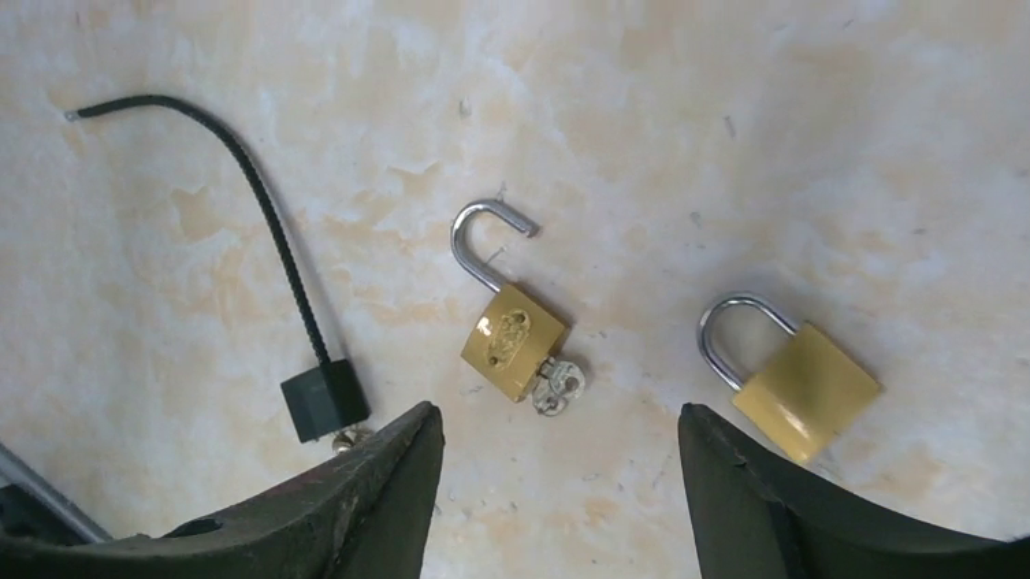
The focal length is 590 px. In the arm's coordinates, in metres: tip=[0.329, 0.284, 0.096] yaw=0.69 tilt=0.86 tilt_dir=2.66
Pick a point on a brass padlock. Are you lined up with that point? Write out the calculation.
Brass padlock: at (803, 397)
Going straight down, the gripper lands at: (652, 371)
Offset right in the picture ≈ 0.053 m
Offset up in the picture ≈ -0.003 m
Picture right, in the arm's axes = (cos(yaw), sin(yaw)) = (cos(0.69), sin(0.69)) = (0.771, 0.637)
Picture up, in the arm's axes = (-sin(yaw), cos(yaw)) = (-0.637, 0.771)
Move = offset right × picture right + offset up × picture up = 0.053 × (0.771, 0.637) + (-0.003) × (-0.637, 0.771) = (0.043, 0.031) m
Target = tip + move = (0.329, 0.284) + (0.043, 0.031) = (0.372, 0.315) m
Distance to move = √(0.043² + 0.031²) = 0.053 m
Lined up (within 0.02 m)? 0.053 ≥ 0.02, so no
